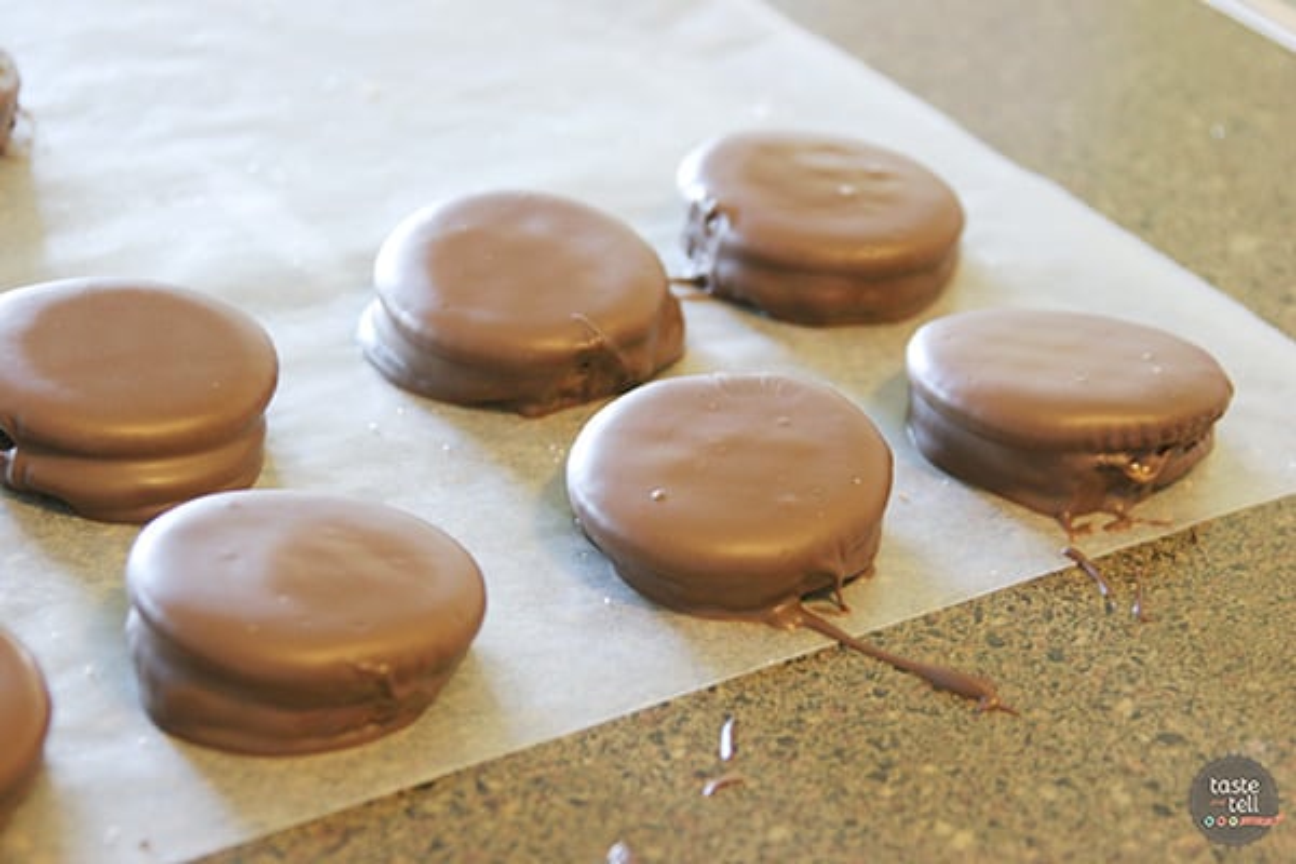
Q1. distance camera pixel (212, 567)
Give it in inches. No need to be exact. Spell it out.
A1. fifteen inches

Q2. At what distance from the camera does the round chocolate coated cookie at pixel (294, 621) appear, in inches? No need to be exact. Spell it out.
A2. fourteen inches

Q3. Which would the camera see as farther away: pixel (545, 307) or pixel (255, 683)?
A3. pixel (545, 307)

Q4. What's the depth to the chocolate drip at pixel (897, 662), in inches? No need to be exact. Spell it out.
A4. fifteen inches

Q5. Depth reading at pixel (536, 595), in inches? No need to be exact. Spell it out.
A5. sixteen inches

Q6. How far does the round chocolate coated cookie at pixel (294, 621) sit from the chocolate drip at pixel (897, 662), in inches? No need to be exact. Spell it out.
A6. four inches

